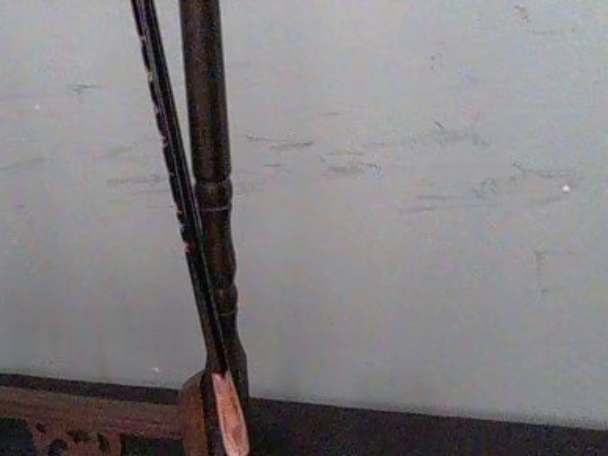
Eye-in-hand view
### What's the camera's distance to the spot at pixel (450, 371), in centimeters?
Roughly 40.6 centimeters from the viewpoint.

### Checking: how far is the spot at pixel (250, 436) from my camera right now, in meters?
Roughly 0.241 meters.

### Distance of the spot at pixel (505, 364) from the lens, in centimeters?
The depth is 39.7 centimeters.

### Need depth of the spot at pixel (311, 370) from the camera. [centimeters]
Roughly 42.5 centimeters from the viewpoint.

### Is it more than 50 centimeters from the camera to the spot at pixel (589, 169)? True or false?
false

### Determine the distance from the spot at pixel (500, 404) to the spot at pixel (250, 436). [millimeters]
It comes to 226 millimeters.

